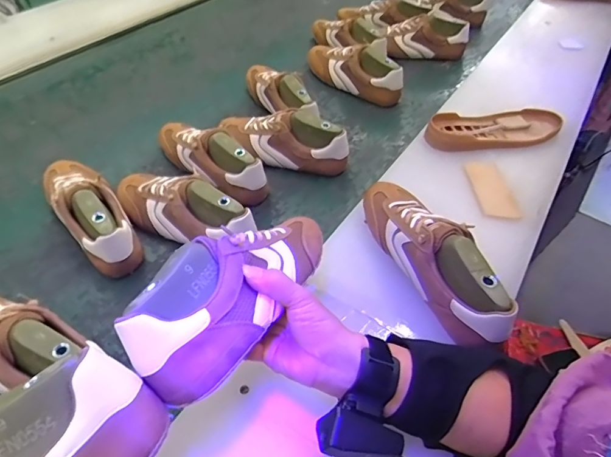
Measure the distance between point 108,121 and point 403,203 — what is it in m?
0.648

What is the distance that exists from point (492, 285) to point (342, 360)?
0.182 metres

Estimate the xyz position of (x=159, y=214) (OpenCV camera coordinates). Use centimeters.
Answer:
(-22.5, -2.1, 62.4)

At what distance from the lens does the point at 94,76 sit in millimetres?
980

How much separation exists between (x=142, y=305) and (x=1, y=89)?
88.9 cm

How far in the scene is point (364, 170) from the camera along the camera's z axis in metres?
0.741

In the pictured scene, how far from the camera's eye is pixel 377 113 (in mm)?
942

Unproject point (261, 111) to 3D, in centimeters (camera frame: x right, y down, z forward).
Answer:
(-9.9, -26.2, 90.9)

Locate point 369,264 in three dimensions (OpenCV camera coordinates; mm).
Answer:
(86, 49, 544)

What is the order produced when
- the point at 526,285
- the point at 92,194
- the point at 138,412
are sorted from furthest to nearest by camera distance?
the point at 526,285, the point at 92,194, the point at 138,412

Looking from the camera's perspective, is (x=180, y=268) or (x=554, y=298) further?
(x=554, y=298)

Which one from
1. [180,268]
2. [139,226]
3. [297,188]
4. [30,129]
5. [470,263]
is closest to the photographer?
[180,268]

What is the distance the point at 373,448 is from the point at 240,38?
113.1 centimetres

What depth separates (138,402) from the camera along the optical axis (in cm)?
27.4

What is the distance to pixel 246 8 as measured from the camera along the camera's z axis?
1.316 metres

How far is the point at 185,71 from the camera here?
3.173 feet

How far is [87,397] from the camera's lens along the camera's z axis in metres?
0.258

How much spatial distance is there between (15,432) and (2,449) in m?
0.011

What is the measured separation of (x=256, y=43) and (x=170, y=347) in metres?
1.055

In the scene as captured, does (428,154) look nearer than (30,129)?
Yes

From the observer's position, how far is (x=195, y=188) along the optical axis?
22.73 inches

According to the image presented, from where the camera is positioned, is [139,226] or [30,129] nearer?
[139,226]

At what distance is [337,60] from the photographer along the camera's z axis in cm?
93.5
